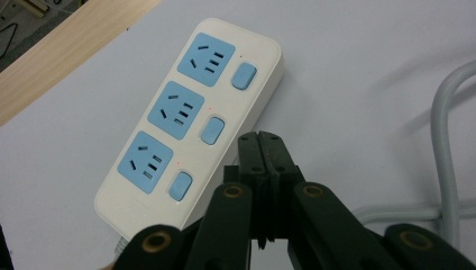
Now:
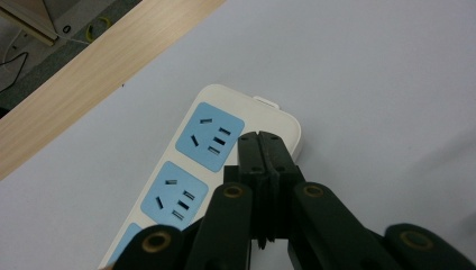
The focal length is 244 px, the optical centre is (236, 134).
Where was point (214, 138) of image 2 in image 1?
[210, 61]
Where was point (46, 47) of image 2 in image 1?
[36, 19]
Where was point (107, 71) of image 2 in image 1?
[111, 20]
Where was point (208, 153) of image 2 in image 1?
[204, 72]
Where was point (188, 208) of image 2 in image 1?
[187, 116]
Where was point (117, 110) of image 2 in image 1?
[122, 51]
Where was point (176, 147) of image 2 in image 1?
[178, 70]
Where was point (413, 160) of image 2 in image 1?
[372, 82]
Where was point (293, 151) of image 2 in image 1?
[274, 68]
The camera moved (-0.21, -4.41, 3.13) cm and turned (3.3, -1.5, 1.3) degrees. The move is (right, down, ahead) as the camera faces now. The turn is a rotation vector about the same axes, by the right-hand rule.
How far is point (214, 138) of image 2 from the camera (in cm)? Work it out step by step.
In image 1: (210, 61)
Lens distortion: small
Without the rotation = (210, 61) rotated by (-3.3, 1.5, -1.3) degrees = (215, 77)
Disparity in y = 77 - 138 = -61 px
Pixels from centre = 77 - 134 = -57 px
Depth = (focal length × move down - pixels from centre × move ahead) / disparity = (244 × (-4.41) - (-57) × 3.13) / (-61) = (-1076.04 - (-178.41)) / (-61) = -897.63 / (-61) = 14.7 cm
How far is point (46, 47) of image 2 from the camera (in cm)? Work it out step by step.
In image 1: (36, 19)
Lens distortion: small
Without the rotation = (36, 19) rotated by (-3.3, 1.5, -1.3) degrees = (49, 42)
Disparity in y = 42 - 47 = -5 px, too small to triangulate
Depth by eye ≈ 137.6 cm
